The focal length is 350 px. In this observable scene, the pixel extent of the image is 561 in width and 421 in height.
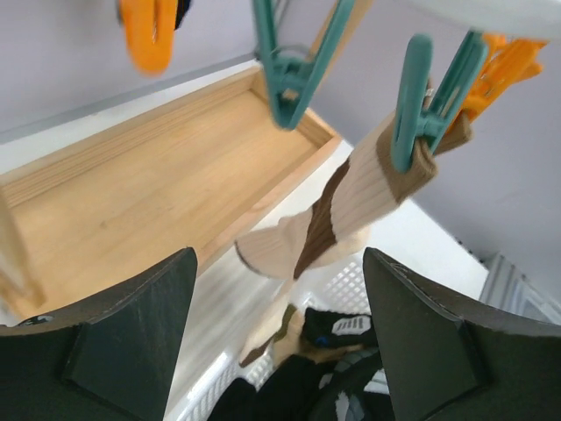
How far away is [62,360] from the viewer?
0.062 m

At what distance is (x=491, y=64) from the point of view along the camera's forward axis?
18.4cm

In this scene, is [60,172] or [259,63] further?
[259,63]

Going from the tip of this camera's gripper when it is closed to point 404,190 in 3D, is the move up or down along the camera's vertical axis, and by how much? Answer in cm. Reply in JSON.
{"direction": "up", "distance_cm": 3.0}

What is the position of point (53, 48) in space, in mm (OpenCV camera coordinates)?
(-307, -223, 453)

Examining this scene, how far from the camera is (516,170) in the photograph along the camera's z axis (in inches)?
25.73

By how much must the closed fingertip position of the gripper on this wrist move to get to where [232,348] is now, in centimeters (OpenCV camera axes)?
(-4.8, 11.3, 18.8)

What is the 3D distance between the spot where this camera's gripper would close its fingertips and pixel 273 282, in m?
0.371

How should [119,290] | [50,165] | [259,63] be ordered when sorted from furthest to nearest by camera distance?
[259,63] → [50,165] → [119,290]

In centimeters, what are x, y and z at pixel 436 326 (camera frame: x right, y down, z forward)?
(3.6, 2.6, 8.0)

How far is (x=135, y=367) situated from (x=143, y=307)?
1.6cm

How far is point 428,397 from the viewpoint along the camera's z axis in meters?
0.085

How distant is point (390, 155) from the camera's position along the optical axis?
0.559 ft

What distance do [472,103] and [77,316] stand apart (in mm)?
211

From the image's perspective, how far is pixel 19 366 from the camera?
0.172 feet

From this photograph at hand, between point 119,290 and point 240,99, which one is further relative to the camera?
point 240,99

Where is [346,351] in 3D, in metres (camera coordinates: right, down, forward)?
(0.077, 0.164, 0.416)

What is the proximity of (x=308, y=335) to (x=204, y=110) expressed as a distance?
43.9 cm

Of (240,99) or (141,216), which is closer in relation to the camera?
(141,216)

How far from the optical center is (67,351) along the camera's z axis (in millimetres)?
63

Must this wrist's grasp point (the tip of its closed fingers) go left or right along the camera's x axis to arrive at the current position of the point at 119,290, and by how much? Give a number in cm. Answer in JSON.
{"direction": "left", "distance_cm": 4.4}

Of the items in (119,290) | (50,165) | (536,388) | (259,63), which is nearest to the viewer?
(536,388)

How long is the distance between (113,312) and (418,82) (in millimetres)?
135

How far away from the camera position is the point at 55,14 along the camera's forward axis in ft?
1.393

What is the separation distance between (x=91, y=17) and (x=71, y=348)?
1.766 ft

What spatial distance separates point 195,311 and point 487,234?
64.6cm

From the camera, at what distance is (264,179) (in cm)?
61.0
